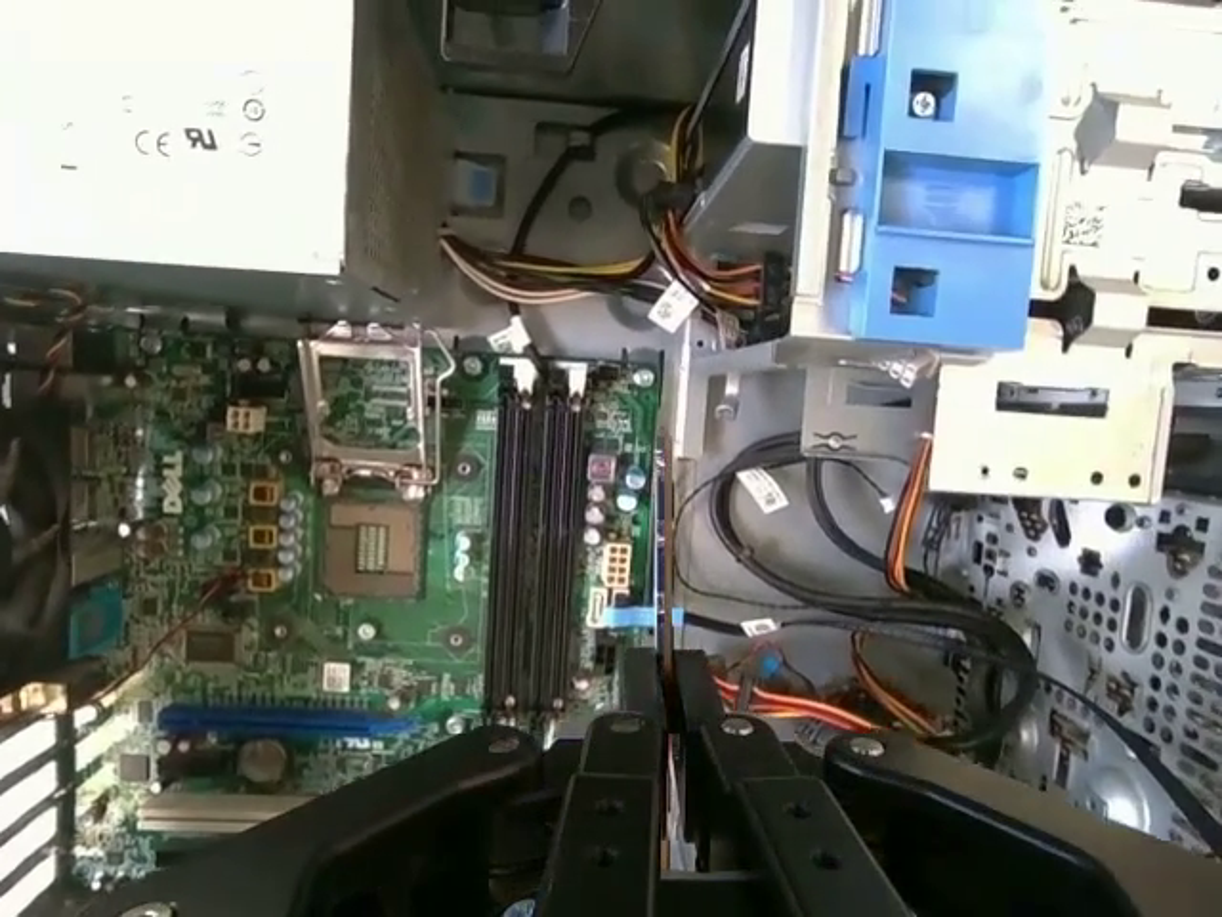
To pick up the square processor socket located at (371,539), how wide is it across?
4.1 cm

